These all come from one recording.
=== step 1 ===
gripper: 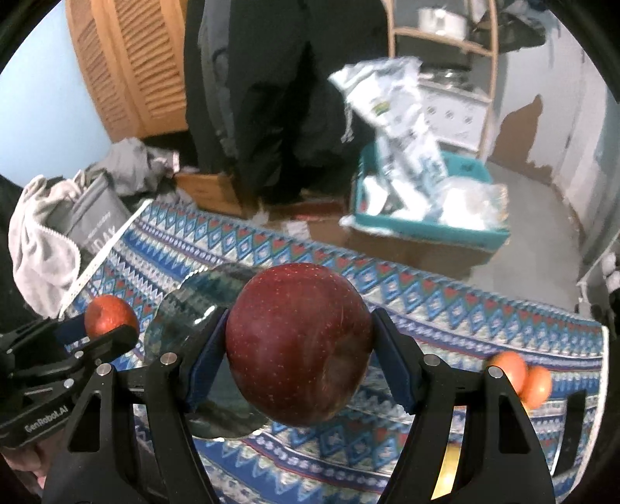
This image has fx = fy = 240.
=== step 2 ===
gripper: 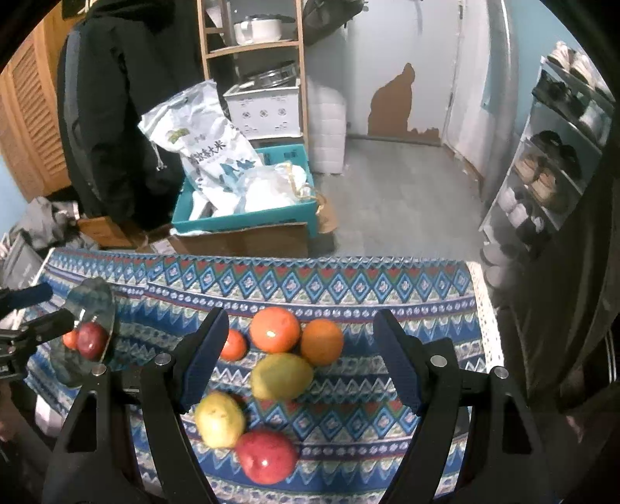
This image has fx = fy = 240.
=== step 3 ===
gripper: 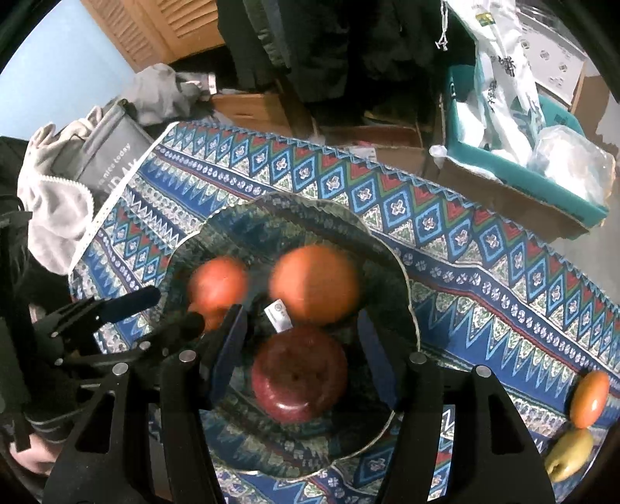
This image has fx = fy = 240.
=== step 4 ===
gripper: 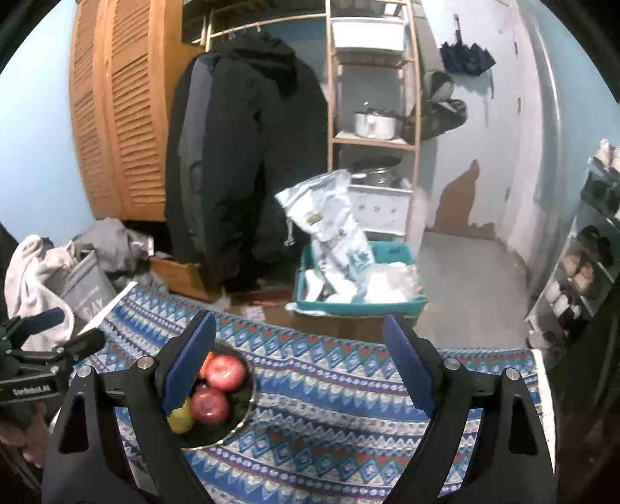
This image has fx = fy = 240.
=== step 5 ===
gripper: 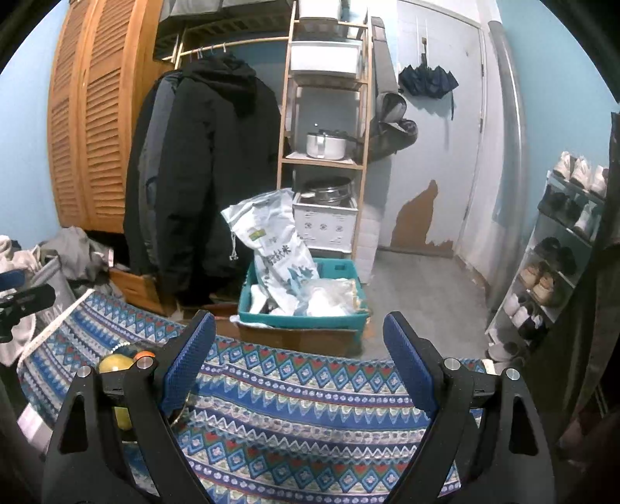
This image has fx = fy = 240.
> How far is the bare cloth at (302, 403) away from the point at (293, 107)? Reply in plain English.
The estimated distance from the point at (293, 107) to the bare cloth at (302, 403) is 107.5 cm.
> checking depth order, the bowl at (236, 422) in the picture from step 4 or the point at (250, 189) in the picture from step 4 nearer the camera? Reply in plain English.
Out of the bowl at (236, 422) in the picture from step 4 and the point at (250, 189) in the picture from step 4, closest to the camera is the bowl at (236, 422) in the picture from step 4.
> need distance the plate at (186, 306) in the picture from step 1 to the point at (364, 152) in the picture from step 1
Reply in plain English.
From the plate at (186, 306) in the picture from step 1 to the point at (364, 152) in the picture from step 1 it is 51.4 cm.
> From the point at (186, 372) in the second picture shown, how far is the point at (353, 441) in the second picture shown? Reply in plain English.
Between the point at (186, 372) in the second picture shown and the point at (353, 441) in the second picture shown, the distance is 28.8 cm.
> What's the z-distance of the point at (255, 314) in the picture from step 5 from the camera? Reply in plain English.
The distance from the camera to the point at (255, 314) in the picture from step 5 comes out to 59.8 cm.
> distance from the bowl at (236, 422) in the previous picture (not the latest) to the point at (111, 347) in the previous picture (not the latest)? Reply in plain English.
A straight line from the bowl at (236, 422) in the previous picture (not the latest) to the point at (111, 347) in the previous picture (not the latest) would be 39.5 cm long.
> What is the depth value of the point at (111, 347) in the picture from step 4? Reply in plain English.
In camera coordinates, the point at (111, 347) in the picture from step 4 has a depth of 42.4 cm.
